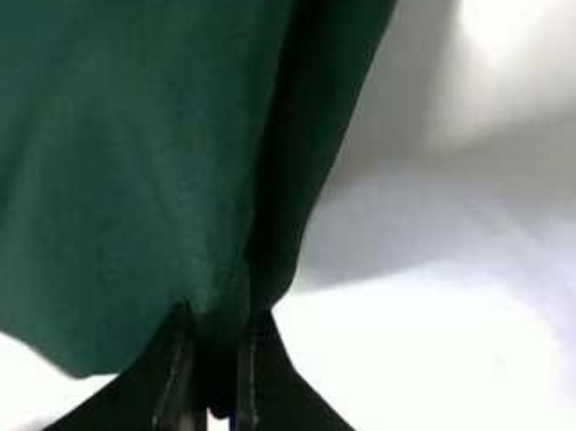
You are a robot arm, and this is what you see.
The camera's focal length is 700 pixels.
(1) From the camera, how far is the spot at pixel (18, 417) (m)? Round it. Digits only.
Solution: 0.28
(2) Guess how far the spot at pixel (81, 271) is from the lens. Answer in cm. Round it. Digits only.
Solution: 20
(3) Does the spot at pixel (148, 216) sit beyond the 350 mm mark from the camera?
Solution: no
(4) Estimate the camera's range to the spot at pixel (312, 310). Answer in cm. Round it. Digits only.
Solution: 20
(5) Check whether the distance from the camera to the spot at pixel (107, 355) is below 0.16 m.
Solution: no
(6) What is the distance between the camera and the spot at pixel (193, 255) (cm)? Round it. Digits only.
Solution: 15
